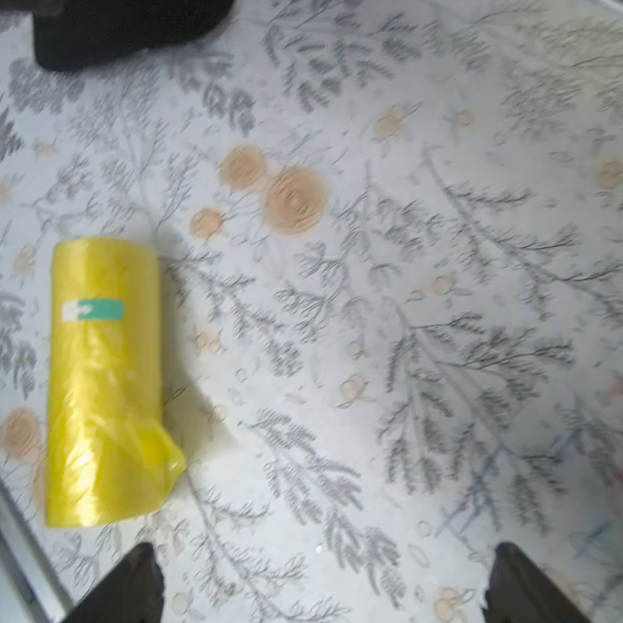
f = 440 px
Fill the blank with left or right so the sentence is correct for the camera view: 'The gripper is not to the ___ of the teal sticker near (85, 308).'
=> left
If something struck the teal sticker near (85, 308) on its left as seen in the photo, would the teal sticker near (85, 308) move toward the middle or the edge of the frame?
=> the middle
